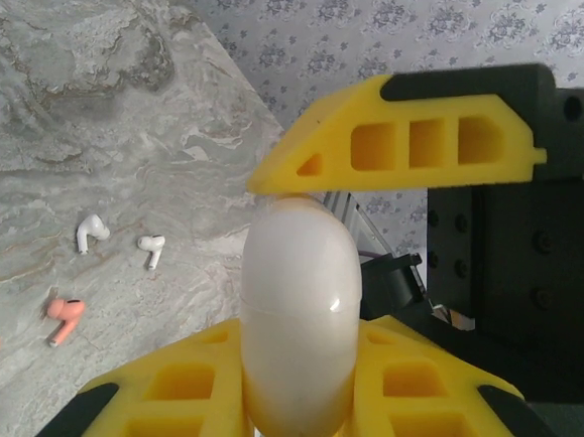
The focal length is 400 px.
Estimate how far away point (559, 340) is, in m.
0.103
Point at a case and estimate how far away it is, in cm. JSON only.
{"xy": [299, 306], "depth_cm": 6.1}
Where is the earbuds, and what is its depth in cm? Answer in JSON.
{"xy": [91, 232], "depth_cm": 30.8}
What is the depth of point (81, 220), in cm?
31.5
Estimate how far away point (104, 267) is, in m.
0.312
